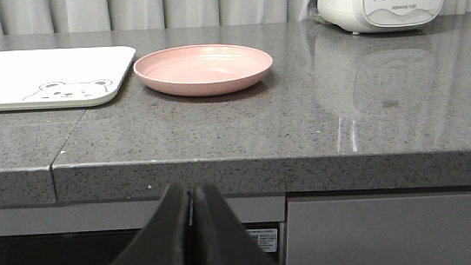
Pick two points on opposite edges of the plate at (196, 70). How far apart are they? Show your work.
True span ≈ 18.9 cm
Endpoints: (134, 70), (268, 70)
Span in the image = 268 - 134 = 134 px
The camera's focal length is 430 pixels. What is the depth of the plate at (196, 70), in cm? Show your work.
Depth = focal length × true span / span in the image = 430 × 18.9 / 134 = 60.6 cm
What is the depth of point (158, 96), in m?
0.575
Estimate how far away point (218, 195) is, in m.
0.106
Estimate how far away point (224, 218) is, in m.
0.095
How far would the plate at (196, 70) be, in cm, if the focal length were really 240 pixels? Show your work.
Depth = focal length × true span / span in the image = 240 × 18.9 / 134 = 33.9 cm
